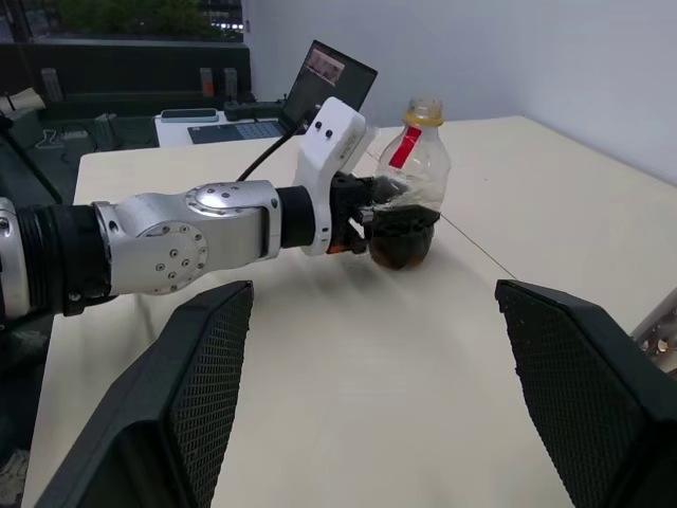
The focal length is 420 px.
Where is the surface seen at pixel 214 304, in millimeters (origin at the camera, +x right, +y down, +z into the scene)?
(-23, 9, 80)

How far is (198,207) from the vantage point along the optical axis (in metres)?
0.267

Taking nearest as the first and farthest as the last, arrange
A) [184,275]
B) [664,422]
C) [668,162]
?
[664,422] → [184,275] → [668,162]

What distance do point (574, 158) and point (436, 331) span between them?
47.9cm

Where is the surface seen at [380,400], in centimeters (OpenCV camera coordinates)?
(3.2, 9.7, 28.1)

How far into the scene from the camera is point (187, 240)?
0.259m

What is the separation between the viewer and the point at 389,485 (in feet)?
0.782

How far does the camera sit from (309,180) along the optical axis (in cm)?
30.2

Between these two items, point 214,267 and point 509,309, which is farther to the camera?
point 214,267

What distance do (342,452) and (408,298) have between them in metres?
0.151

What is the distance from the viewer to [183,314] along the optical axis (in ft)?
0.251

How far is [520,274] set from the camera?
1.304 feet

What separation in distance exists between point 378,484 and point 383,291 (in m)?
0.165

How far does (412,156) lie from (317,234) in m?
0.103

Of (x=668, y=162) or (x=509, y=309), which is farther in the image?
(x=668, y=162)

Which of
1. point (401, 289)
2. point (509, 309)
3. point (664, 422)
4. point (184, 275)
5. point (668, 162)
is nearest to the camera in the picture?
point (664, 422)

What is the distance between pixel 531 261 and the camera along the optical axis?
416 mm

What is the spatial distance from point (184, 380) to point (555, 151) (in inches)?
28.80

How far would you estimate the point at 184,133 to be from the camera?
92.1cm

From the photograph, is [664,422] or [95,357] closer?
[664,422]

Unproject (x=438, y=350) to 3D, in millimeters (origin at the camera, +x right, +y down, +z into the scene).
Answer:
(81, 72, 318)

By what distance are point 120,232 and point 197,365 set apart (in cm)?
20.5

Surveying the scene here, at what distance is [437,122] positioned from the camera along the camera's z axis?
0.330 meters
